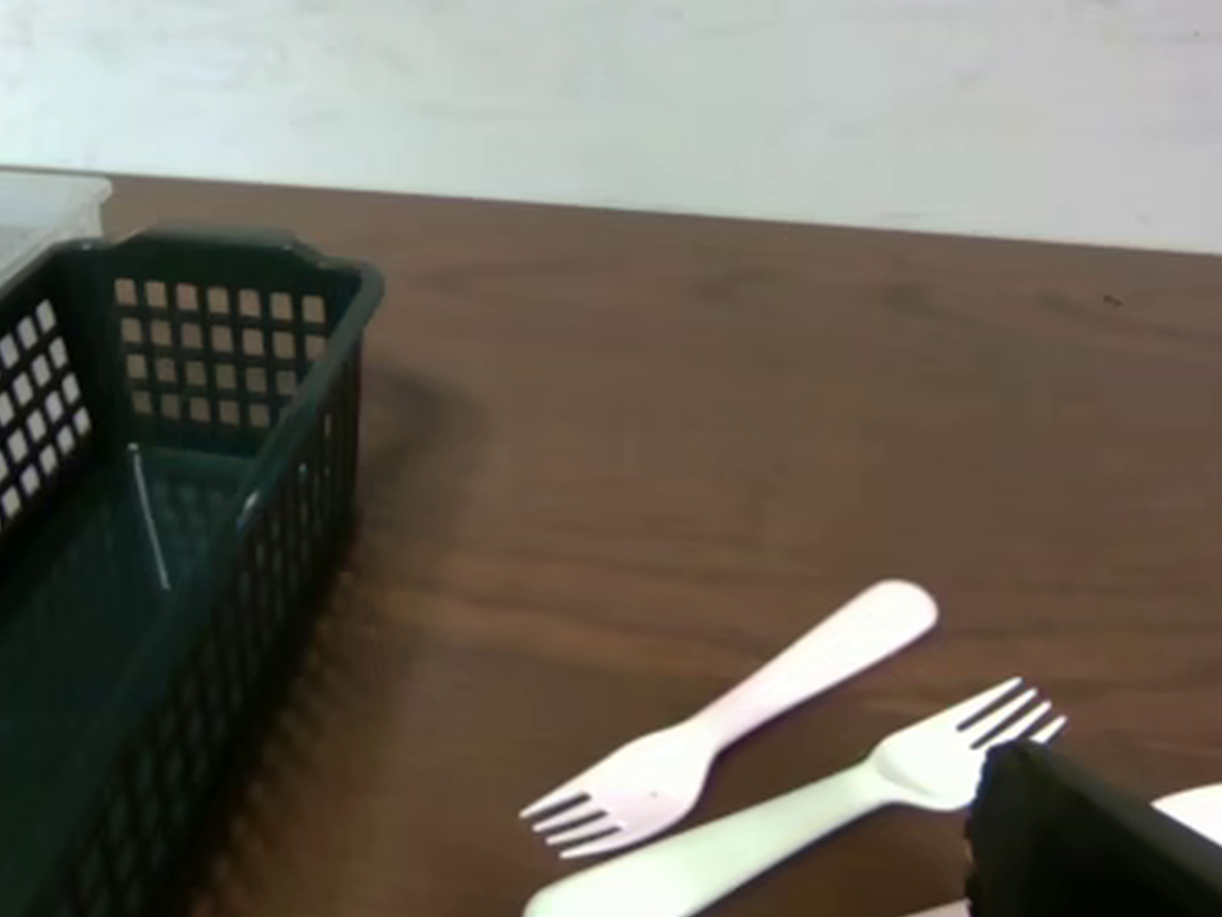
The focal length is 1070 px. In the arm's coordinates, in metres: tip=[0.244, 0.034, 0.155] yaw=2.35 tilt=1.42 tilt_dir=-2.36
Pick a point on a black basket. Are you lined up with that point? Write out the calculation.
Black basket: pixel (83, 626)
Where the gripper would land if lowered vertically: below the image
Offset right in the image ≈ -0.131 m
Offset up in the image ≈ 0.189 m
Image right, in the arm's axes = (cos(yaw), sin(yaw)) = (cos(2.35), sin(2.35)) = (-0.703, 0.711)
Image up, in the arm's axes = (-sin(yaw), cos(yaw)) = (-0.711, -0.703)
Move = offset right * image right + offset up * image up = -0.131 * (-0.703, 0.711) + 0.189 * (-0.711, -0.703) = (-0.042, -0.226) m
Goal = tip + move = (0.244, 0.034) + (-0.042, -0.226) = (0.202, -0.192) m
Distance to move = sqrt((-0.042)^2 + (-0.226)^2) = 0.230 m
Lined up (within 0.02 m)? 0.230 >= 0.02, so no
